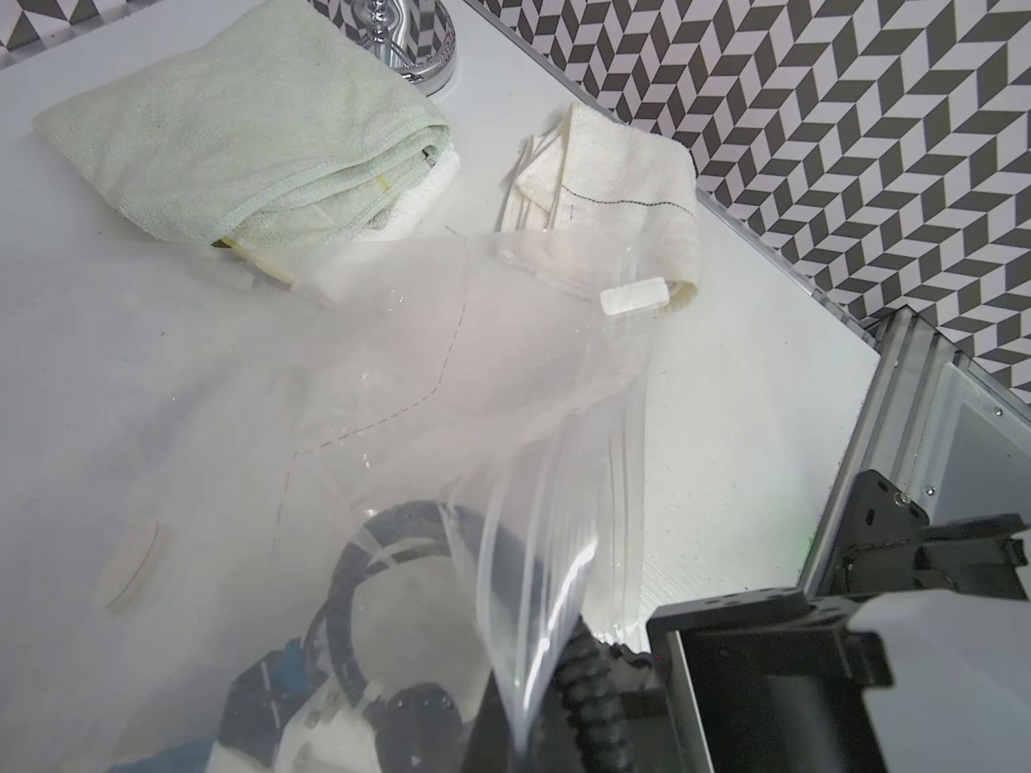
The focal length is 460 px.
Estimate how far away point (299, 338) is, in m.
0.325
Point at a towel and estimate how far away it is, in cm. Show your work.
Position in the image: (262, 138)
Edge pixels: (121, 213), (397, 74)
Size in the image = √((397 - 121)² + (213 - 74)²) = 309 px
Actual size ≈ 21.3 cm
Depth = focal length × actual size / size in the image = 460 × 21.3 / 309 = 31.7 cm
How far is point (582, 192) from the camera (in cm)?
41.5
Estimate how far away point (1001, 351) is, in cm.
44.7
